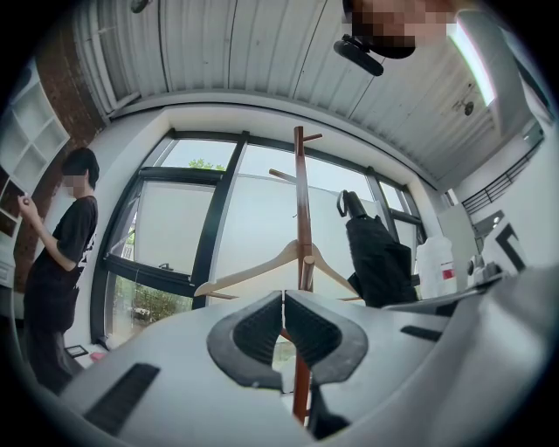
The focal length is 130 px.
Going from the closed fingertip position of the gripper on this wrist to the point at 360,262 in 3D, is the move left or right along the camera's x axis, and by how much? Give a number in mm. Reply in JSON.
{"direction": "right", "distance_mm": 94}

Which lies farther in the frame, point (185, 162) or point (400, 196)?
point (400, 196)

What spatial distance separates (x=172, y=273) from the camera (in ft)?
2.141

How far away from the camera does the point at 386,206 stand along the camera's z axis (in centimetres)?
123.5

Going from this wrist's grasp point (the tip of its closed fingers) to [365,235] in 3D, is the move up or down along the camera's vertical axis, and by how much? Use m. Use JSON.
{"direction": "up", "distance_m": 0.037}

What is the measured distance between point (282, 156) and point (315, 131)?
45.2 cm

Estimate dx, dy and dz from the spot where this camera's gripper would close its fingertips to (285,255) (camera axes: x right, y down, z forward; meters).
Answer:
(0.002, 0.022, 0.195)

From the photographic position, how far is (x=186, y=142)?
1.228m

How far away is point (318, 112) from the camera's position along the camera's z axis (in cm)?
109.8

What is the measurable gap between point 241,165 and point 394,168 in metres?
2.014

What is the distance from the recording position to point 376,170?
1561 mm

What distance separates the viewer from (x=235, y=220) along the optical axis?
937 mm

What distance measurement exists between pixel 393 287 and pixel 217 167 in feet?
4.697

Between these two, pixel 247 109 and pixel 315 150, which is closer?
pixel 247 109

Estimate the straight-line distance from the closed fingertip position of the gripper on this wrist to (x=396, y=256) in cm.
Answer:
13.4

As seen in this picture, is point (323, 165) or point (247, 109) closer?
point (247, 109)

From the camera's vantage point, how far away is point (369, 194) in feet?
4.723

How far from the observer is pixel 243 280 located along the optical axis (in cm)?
28.4

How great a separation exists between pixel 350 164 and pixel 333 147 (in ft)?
1.149

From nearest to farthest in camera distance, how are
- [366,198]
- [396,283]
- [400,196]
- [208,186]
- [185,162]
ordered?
[396,283] < [208,186] < [185,162] < [366,198] < [400,196]

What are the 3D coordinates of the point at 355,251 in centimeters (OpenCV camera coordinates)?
(10.3, 3.8, 16.4)

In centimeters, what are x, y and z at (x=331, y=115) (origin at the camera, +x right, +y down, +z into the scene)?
(54.1, -115.5, 112.7)

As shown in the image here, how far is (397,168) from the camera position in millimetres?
1426

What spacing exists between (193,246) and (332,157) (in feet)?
5.630

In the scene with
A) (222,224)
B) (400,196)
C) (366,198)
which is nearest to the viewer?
(222,224)

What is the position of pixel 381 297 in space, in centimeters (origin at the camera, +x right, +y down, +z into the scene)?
(11.1, 8.2, 11.4)

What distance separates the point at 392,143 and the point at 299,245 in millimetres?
2203
